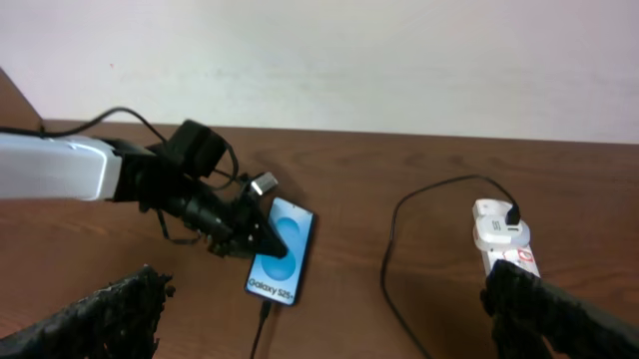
Is the phone inside a full-height crop that spans from the image's right edge to the gripper?
a: no
b: yes

a: no

Suppose wrapping paper unrolled sideways across the frame reached the white adapter first and the phone second. Which edge, right or left, did it start at?
a: left
b: right

b: right

If the gripper's shell got scuffed by the white adapter, which side, left or right in the camera's view, would the scuff most likely be on?
a: left
b: right

b: right

